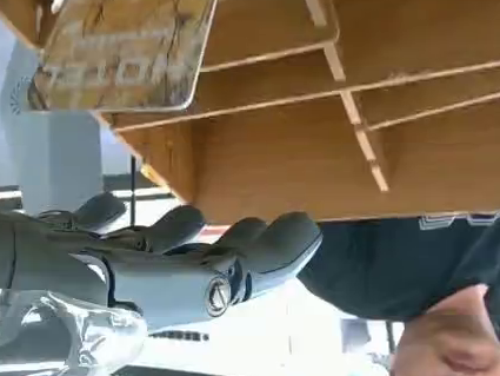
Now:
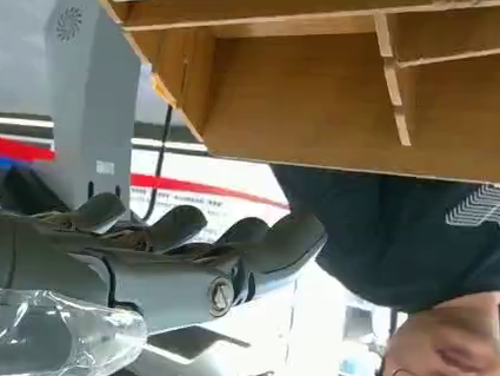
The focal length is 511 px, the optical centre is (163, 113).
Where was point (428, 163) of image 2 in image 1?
[406, 202]
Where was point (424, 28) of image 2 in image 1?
[382, 99]
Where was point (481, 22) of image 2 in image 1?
[430, 87]
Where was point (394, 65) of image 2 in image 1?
[364, 129]
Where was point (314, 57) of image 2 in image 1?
[284, 120]
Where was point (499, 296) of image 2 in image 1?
[482, 288]
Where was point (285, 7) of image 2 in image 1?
[257, 97]
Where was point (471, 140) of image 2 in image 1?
[439, 178]
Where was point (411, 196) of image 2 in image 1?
hidden
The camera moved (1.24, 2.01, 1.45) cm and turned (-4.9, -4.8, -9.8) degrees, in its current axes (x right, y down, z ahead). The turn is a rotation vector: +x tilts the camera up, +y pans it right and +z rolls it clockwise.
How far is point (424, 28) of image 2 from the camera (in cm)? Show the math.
In image 1: (382, 99)
Lens distortion: small
Without the rotation = (382, 99) rotated by (4.9, 4.8, 9.8) degrees = (438, 97)
Shift in y = 97 - 28 = 69 px
Pixels from centre = 97 - 113 = -16 px
Depth = (focal length · move down - pixels from centre · move ahead) / shift = (511 · 2.01 - (-16) · 1.45) / 69 = (1027.11 - (-23.2)) / 69 = 1050.31 / 69 = 15.2 cm
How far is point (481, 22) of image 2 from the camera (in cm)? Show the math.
In image 1: (430, 87)
Lens distortion: small
Without the rotation = (430, 87) rotated by (4.9, 4.8, 9.8) degrees = (493, 93)
Shift in y = 93 - 22 = 71 px
Pixels from centre = 93 - 113 = -20 px
Depth = (focal length · move down - pixels from centre · move ahead) / shift = (511 · 2.01 - (-20) · 1.45) / 71 = (1027.11 - (-29)) / 71 = 1056.11 / 71 = 14.9 cm
